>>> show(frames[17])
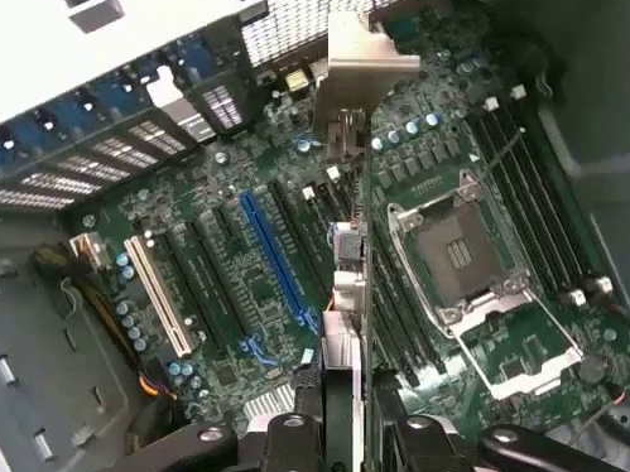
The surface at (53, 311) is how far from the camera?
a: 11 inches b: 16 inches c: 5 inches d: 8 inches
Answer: a
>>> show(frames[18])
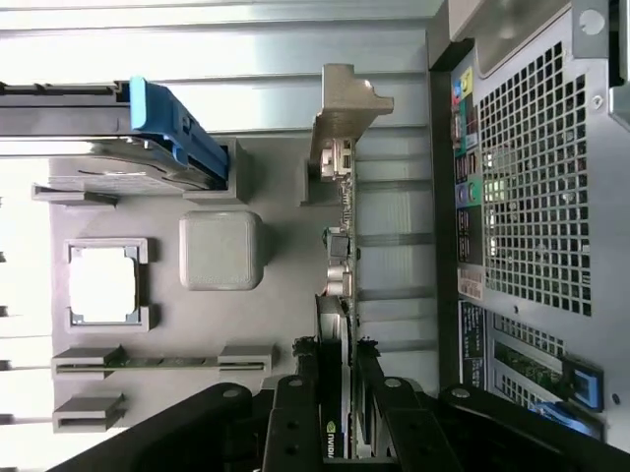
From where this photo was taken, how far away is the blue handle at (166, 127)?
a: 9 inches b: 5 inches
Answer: b
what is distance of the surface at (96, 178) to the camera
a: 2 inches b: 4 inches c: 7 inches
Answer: c
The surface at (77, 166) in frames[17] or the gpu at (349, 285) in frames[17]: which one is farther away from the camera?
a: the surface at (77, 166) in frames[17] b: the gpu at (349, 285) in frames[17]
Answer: a
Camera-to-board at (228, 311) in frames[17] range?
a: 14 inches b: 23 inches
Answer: a
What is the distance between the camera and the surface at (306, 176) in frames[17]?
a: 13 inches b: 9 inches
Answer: a
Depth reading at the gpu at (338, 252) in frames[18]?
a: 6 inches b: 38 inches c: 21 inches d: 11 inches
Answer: a
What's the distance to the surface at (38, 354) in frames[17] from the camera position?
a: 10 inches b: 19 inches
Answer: a
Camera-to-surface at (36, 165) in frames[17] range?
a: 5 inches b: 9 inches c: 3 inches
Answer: b
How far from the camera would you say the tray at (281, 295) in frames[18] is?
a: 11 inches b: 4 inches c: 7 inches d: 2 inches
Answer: a
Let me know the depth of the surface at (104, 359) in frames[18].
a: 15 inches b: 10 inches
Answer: b
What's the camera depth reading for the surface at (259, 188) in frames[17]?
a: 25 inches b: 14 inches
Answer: b
